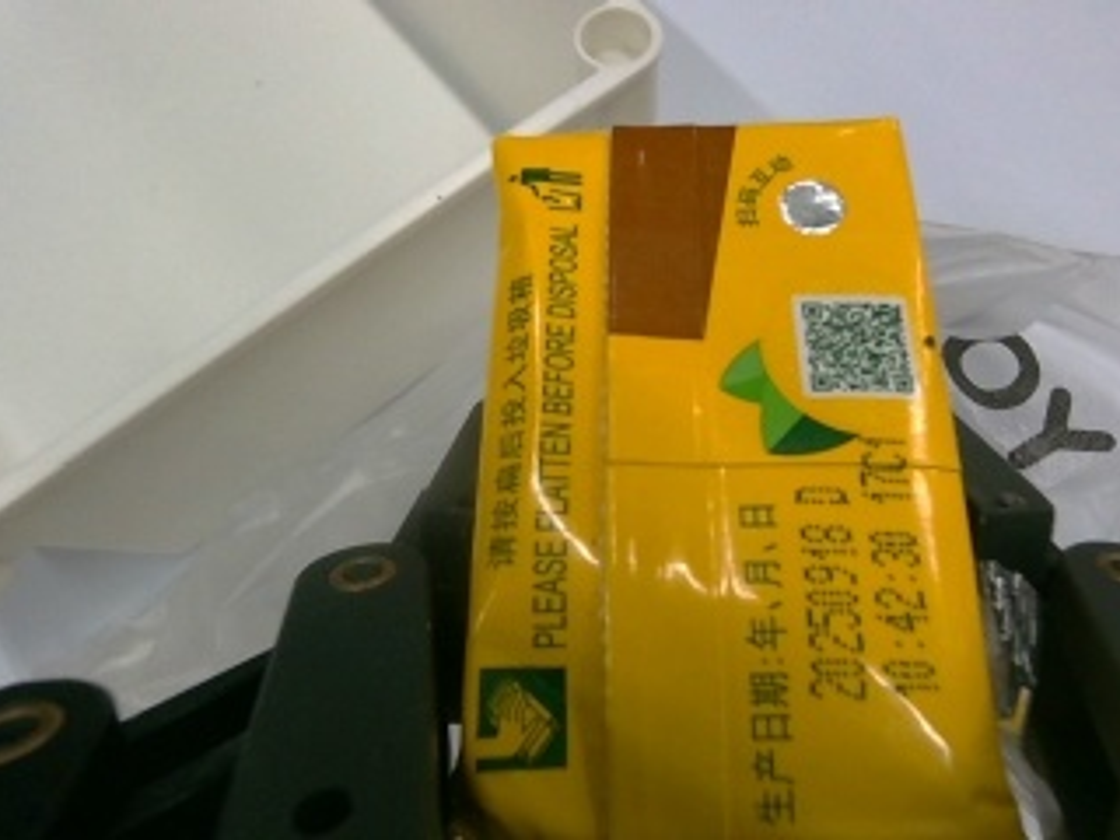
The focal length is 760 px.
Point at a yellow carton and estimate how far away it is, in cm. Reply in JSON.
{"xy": [729, 684], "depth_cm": 6.6}
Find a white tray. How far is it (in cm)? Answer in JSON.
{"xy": [211, 229], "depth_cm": 23.5}
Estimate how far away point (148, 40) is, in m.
0.258
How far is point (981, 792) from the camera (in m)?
0.063
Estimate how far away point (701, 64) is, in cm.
26.0
